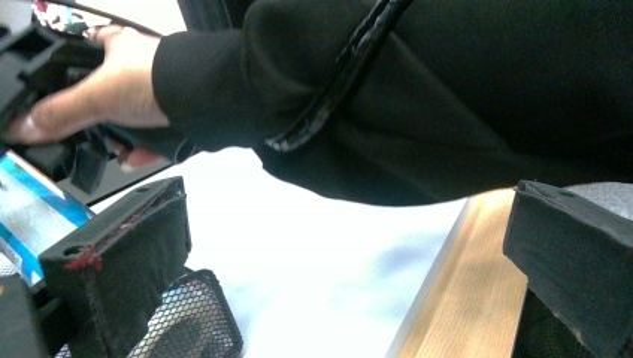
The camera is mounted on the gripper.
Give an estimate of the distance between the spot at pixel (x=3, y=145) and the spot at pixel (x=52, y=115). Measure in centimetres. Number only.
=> 3.8
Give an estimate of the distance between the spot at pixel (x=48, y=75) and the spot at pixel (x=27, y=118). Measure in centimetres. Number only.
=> 2.7
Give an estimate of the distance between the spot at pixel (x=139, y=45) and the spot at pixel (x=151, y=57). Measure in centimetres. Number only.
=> 1.9
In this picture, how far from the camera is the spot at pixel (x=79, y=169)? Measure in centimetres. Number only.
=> 26.8
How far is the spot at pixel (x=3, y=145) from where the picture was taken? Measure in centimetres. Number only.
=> 18.7
